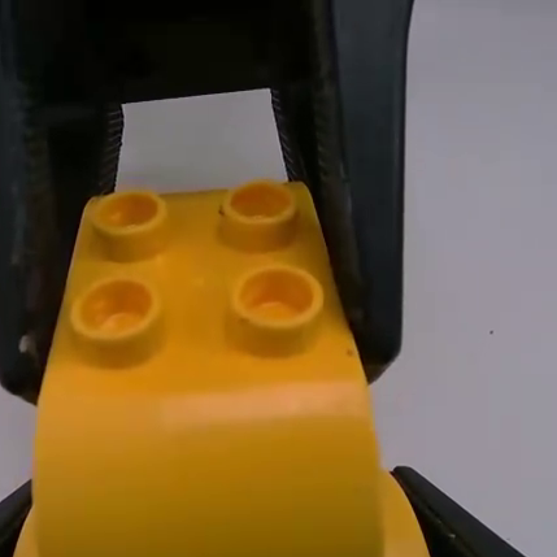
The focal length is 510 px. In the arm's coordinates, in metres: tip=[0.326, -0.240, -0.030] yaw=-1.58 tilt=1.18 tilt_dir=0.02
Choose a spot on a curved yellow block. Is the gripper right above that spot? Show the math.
Curved yellow block: at (203, 442)
Where the gripper would land: (222, 500)
Gap right in the picture ≈ 0.001 m
Gap up in the picture ≈ -0.011 m, after correcting for the viewing angle (in raw pixels, the point is above the landing spot)
Picture right, in the arm's axes = (cos(yaw), sin(yaw)) = (cos(-1.58), sin(-1.58)) = (-0.009, -1.000)
Picture up, in the arm's axes = (-sin(yaw), cos(yaw)) = (1.000, -0.009)
Move = gap right * picture right + gap up * picture up = 0.001 * (-0.009, -1.000) + (-0.011) * (1.000, -0.009) = (-0.011, -0.001) m
New position = tip + move = (0.326, -0.240) + (-0.011, -0.001) = (0.315, -0.241) m
Length of the move = sqrt((-0.011)^2 + (-0.001)^2) = 0.011 m
Lined up (within 0.02 m)? 0.011 < 0.02, so yes
